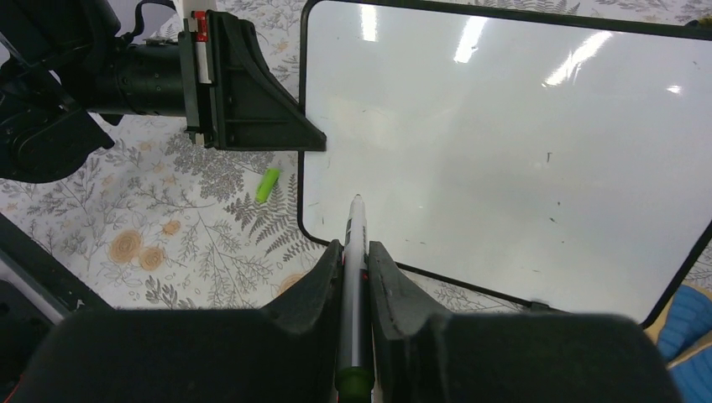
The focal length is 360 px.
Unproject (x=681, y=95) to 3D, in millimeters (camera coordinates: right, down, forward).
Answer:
(173, -59, 193)

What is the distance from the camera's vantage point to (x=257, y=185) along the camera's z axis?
42.3cm

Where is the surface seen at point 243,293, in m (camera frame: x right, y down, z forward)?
(-0.117, 0.089, 0.367)

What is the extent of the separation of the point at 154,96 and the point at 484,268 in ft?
0.963

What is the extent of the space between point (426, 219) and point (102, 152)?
0.448 metres

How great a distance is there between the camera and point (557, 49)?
20.9 cm

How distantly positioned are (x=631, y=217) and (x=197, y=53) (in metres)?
0.316

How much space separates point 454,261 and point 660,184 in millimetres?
148

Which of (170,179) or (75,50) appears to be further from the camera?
(170,179)

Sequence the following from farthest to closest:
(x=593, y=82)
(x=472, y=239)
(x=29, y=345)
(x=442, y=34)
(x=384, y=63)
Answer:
(x=29, y=345) > (x=472, y=239) > (x=384, y=63) > (x=442, y=34) > (x=593, y=82)

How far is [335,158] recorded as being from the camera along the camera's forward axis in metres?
0.313

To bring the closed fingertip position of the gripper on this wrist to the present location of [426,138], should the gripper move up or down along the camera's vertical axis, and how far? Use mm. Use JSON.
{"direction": "up", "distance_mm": 68}

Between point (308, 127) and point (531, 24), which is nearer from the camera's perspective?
point (531, 24)

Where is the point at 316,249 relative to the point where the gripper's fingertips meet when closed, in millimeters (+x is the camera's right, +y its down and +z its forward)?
(-43, 27, 227)

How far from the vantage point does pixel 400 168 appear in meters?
0.290

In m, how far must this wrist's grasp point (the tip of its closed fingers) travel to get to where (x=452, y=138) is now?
0.146

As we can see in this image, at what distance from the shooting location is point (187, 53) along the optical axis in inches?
10.09

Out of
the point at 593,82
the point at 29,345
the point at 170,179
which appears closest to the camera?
the point at 593,82

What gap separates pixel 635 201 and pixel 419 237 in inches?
5.97

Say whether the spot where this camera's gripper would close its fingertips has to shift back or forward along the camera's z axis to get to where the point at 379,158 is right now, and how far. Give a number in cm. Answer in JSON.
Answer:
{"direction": "forward", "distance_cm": 14.5}

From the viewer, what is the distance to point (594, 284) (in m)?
0.261

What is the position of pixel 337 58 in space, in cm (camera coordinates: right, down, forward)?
(-1.7, -11.1, 27.2)

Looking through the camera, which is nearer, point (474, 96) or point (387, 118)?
point (474, 96)

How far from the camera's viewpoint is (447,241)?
0.300 meters

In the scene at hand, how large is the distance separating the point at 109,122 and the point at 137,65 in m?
0.095

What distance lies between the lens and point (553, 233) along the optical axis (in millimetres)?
258

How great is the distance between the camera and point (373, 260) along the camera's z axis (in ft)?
0.394
